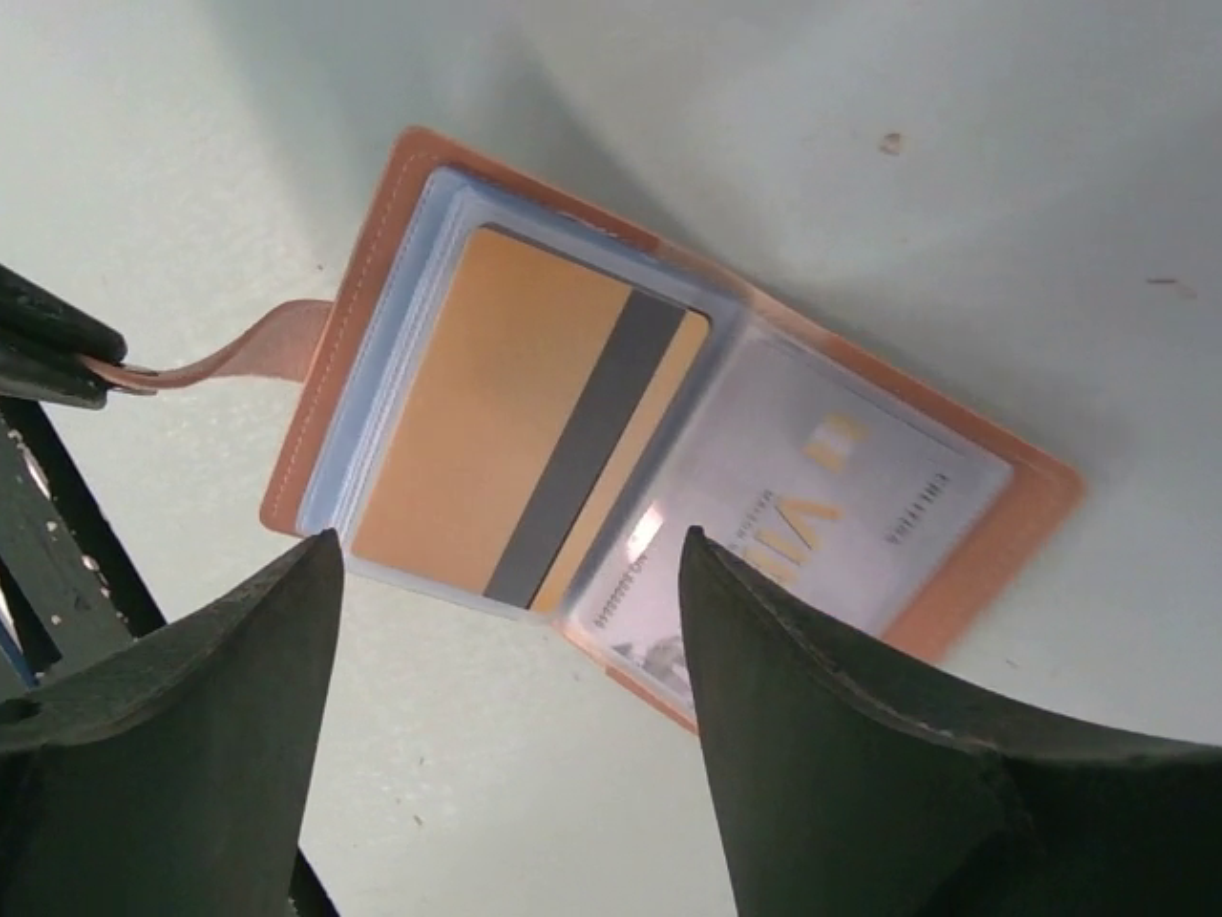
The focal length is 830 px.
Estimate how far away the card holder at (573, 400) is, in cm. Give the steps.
Physical size ≈ 16.0 cm
Edge pixels: (326, 320), (970, 618)
Apparent size = √((970 - 326)² + (618 - 320)²) = 710 px
Distance = focal length · physical size / apparent size = 830 · 16.0 / 710 = 18.7 cm
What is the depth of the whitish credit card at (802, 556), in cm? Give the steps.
Physical size ≈ 6.4 cm
Edge pixels: (664, 468), (894, 615)
Apparent size = √((894 - 664)² + (615 - 468)²) = 273 px
Distance = focal length · physical size / apparent size = 830 · 6.4 / 273 = 19.5 cm
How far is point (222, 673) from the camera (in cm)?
8.7
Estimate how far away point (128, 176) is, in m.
0.221
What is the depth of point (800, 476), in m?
0.190
